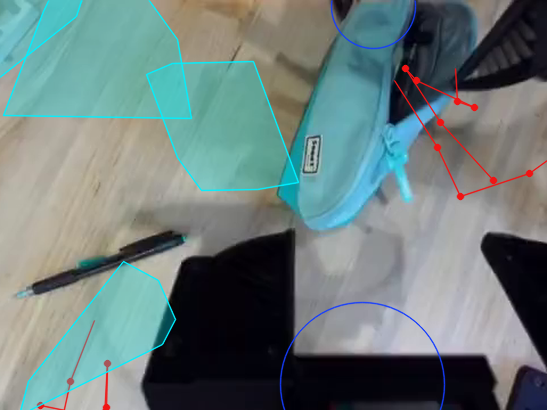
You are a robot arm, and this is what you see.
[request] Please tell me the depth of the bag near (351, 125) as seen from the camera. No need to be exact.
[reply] Maybe 329 mm.
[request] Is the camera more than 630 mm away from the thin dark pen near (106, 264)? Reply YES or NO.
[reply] NO
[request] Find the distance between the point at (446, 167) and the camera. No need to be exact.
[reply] Roughly 410 mm.
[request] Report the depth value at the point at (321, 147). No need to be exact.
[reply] It's 348 mm away.
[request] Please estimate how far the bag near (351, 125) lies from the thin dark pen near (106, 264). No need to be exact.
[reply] approx 237 mm
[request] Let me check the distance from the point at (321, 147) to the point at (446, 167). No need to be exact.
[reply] Close to 148 mm.
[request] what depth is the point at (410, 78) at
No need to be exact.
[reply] About 373 mm.
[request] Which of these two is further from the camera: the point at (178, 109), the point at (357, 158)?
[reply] I think the point at (178, 109).
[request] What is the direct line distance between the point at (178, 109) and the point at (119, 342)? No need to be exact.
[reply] About 214 mm.
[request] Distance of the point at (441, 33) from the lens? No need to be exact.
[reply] It's roughly 354 mm from the lens.
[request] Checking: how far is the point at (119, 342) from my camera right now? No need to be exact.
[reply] Maybe 365 mm.
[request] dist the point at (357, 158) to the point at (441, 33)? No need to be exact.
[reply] They're about 142 mm apart.
